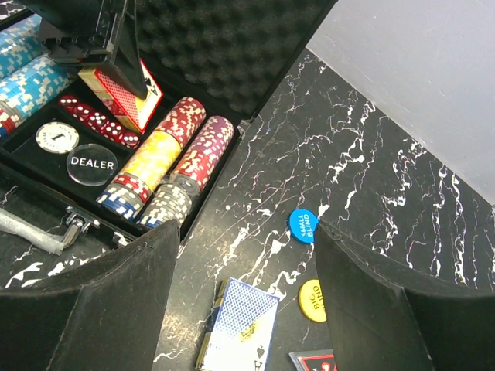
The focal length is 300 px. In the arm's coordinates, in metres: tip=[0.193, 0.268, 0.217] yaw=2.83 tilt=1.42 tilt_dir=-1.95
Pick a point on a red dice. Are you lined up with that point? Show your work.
Red dice: at (112, 131)
Spot straight below the gripper: (166, 301)
Offset right in the picture: about -0.089 m
Offset up in the picture: about 0.168 m
Picture right, in the arm's axes = (cos(yaw), sin(yaw)) = (cos(2.83), sin(2.83)) = (-0.952, 0.307)
Picture up, in the arm's axes = (-sin(yaw), cos(yaw)) = (-0.307, -0.952)
Move = offset right * picture right + offset up * picture up = -0.089 * (-0.952, 0.307) + 0.168 * (-0.307, -0.952) = (0.033, -0.187) m
Target = tip + move = (0.193, 0.268) + (0.033, -0.187) = (0.226, 0.081) m
Distance to move = sqrt(0.033^2 + (-0.187)^2) = 0.190 m
Lined up (within 0.02 m)? 0.190 >= 0.02, so no
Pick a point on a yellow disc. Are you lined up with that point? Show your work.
Yellow disc: at (312, 304)
Spot straight below the gripper: (166, 301)
Offset right in the picture: about 0.176 m
Offset up in the picture: about 0.008 m
Picture right, in the arm's axes = (cos(yaw), sin(yaw)) = (cos(2.83), sin(2.83)) = (-0.952, 0.307)
Picture up, in the arm's axes = (-sin(yaw), cos(yaw)) = (-0.307, -0.952)
Move = offset right * picture right + offset up * picture up = 0.176 * (-0.952, 0.307) + 0.008 * (-0.307, -0.952) = (-0.170, 0.046) m
Target = tip + move = (0.193, 0.268) + (-0.170, 0.046) = (0.023, 0.314) m
Distance to move = sqrt((-0.170)^2 + 0.046^2) = 0.176 m
Lined up (within 0.02 m)? 0.176 >= 0.02, so no
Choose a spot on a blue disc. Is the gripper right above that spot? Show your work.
Blue disc: at (303, 222)
Spot straight below the gripper: (166, 301)
Offset right in the picture: about 0.173 m
Offset up in the picture: about 0.118 m
Picture right, in the arm's axes = (cos(yaw), sin(yaw)) = (cos(2.83), sin(2.83)) = (-0.952, 0.307)
Picture up, in the arm's axes = (-sin(yaw), cos(yaw)) = (-0.307, -0.952)
Move = offset right * picture right + offset up * picture up = 0.173 * (-0.952, 0.307) + 0.118 * (-0.307, -0.952) = (-0.201, -0.059) m
Target = tip + move = (0.193, 0.268) + (-0.201, -0.059) = (-0.008, 0.209) m
Distance to move = sqrt((-0.201)^2 + (-0.059)^2) = 0.209 m
Lined up (within 0.02 m)? 0.209 >= 0.02, so no
